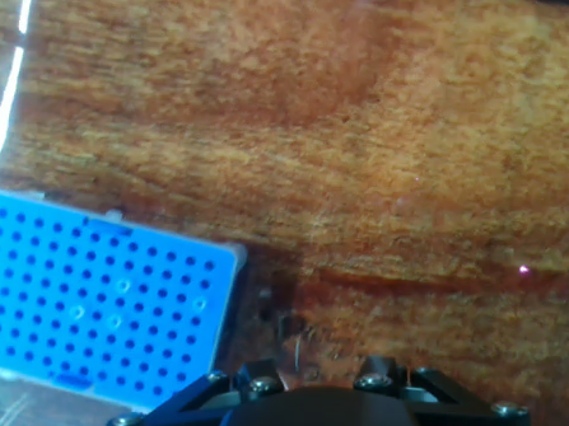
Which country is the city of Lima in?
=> Lima is in Peru.
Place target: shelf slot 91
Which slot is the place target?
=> Shelf slot 91
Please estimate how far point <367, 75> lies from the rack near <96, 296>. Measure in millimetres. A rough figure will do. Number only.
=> 168
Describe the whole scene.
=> A blue rectangular box with a grid of small holes on top sits at the left on a brown wood-grain surface. Part of a black gripper with metal screws shows along the bottom edge. The rest of the surface is mostly bare, with a small bright pinkish spot on the right.
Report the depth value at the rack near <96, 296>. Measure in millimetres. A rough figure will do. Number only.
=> 274
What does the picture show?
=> It shows a blue box dotted with holes on a brown wood-grain surface, with a black gripper at the bottom edge.
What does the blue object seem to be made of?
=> It seems to be made of plastic.
